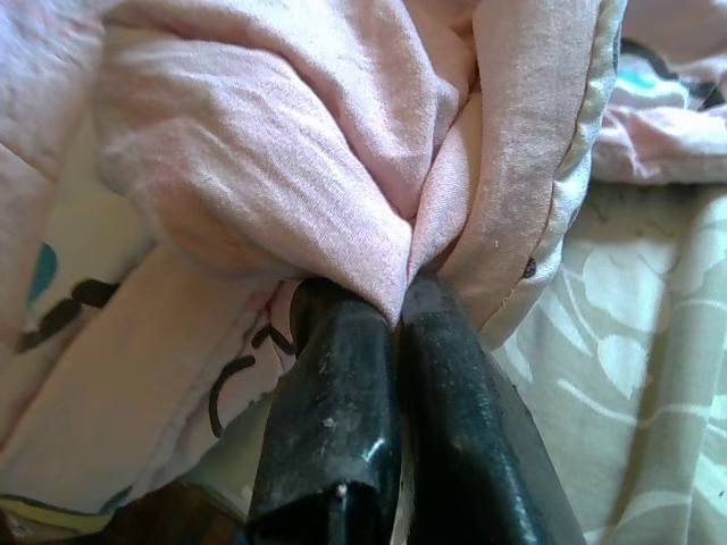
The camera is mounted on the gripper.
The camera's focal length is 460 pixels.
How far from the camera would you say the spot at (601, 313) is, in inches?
The camera is 8.9 inches from the spot at (601, 313).
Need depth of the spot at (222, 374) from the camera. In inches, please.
7.0 inches from the camera.
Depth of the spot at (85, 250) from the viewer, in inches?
That's 6.9 inches.
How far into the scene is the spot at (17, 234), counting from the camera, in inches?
Its depth is about 7.8 inches.
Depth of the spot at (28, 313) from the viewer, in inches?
Somewhere near 6.8 inches.
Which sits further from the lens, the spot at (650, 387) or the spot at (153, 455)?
Looks like the spot at (650, 387).
